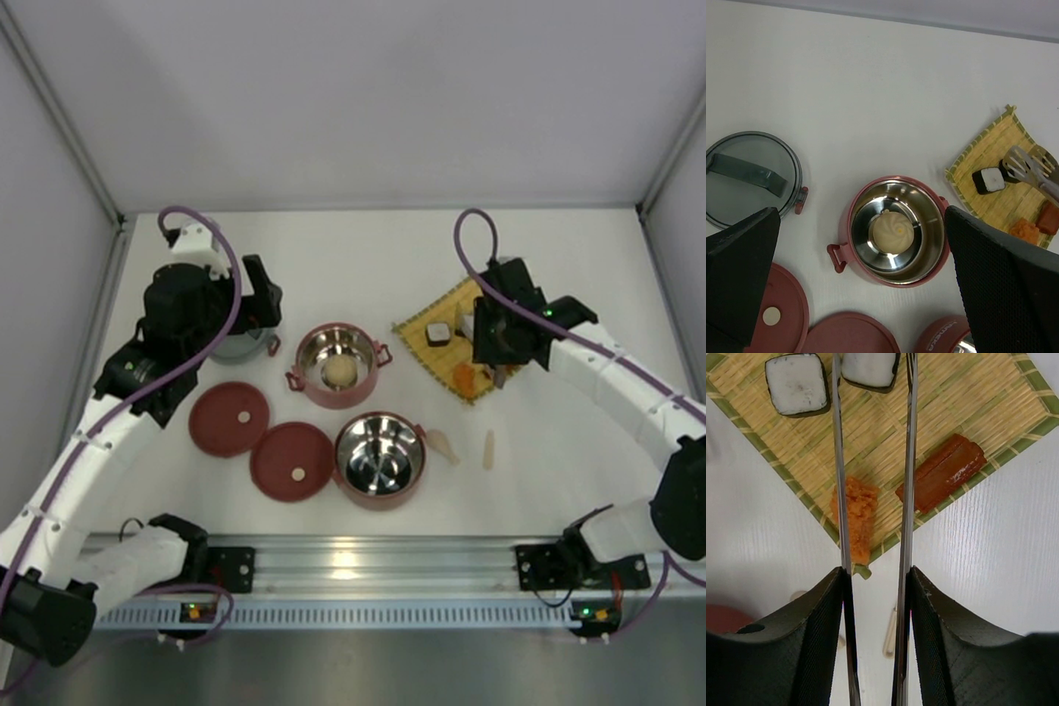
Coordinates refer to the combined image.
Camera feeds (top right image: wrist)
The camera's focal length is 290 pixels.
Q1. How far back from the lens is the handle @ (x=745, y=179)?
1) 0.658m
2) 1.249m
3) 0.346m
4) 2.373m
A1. 3

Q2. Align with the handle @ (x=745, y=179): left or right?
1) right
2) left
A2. 2

